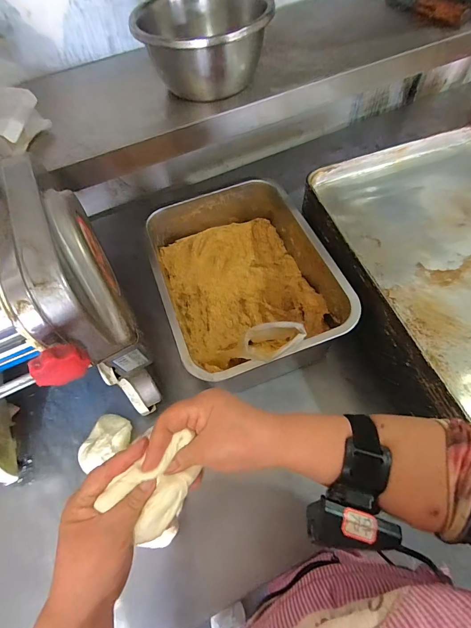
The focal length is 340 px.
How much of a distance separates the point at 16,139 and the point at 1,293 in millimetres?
293

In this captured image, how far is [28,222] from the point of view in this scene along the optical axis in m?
0.313

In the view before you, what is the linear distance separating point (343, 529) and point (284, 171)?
2.702ft

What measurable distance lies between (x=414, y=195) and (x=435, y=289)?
206 millimetres

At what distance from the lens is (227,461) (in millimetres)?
287

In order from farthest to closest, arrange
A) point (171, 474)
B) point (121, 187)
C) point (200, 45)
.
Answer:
point (121, 187)
point (200, 45)
point (171, 474)

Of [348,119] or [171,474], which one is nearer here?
[171,474]

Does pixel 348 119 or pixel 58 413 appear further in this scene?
pixel 348 119

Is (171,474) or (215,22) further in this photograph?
(215,22)

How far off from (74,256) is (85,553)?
0.251 meters

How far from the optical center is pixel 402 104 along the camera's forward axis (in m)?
0.996

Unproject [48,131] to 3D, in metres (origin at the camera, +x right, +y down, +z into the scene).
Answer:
(-0.274, -0.266, 0.502)

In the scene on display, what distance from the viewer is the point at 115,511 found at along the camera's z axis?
28.4 cm

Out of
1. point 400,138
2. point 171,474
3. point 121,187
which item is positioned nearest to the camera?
point 171,474

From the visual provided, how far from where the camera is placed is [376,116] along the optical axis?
1019 mm

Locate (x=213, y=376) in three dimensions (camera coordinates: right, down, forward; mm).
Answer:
(-28, 81, 444)

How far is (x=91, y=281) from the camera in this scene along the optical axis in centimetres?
33.3

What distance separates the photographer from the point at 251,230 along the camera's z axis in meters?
0.673

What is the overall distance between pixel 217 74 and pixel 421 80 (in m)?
0.807

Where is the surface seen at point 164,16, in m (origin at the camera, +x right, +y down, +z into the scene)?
(-0.101, -0.426, 0.492)

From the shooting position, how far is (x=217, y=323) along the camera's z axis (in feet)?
2.003

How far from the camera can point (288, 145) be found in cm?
93.2

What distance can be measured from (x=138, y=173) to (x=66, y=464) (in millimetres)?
619
